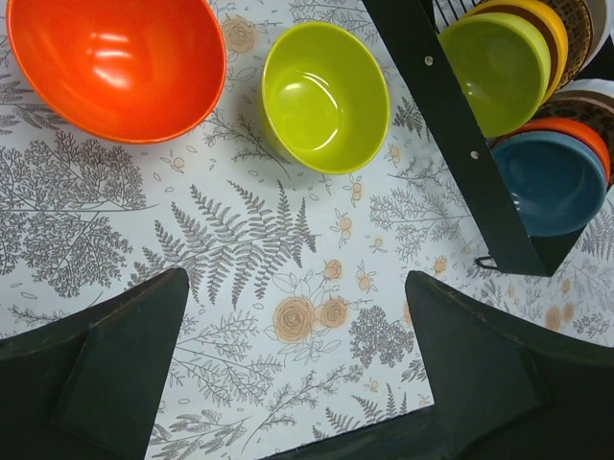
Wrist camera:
How far is the orange bowl located at (x=130, y=71) from my fingertips? Spell it out. One hundred eighty-five millimetres
How far would my fingertips travel in a straight line to get to the yellow-green bowl located at (x=324, y=100)? Spell it out. Two hundred twenty millimetres
gripper to the blue bowl located at (x=553, y=174): go left or go right? Right
In gripper-forward terms, how far away is the blue bowl located at (x=553, y=174) from the tips? Spell it out. Two hundred five millimetres
